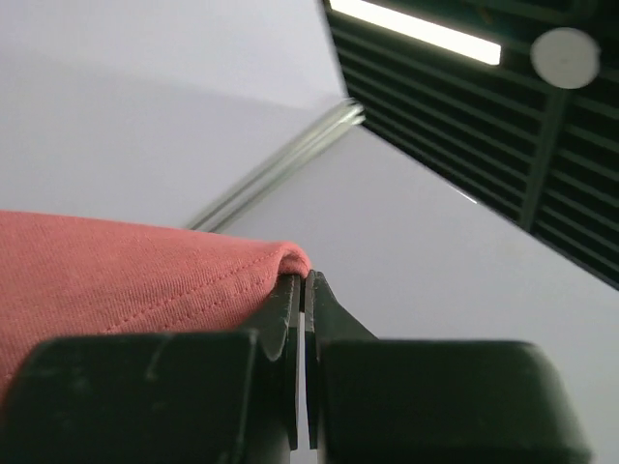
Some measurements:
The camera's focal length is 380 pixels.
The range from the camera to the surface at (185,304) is fourteen centimetres.
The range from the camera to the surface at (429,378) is three centimetres.
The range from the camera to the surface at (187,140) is fifty centimetres.
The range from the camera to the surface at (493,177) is two hundred ten centimetres.
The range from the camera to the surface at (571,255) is two hundred thirteen centimetres.
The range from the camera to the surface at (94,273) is fourteen centimetres.
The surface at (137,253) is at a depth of fifteen centimetres.
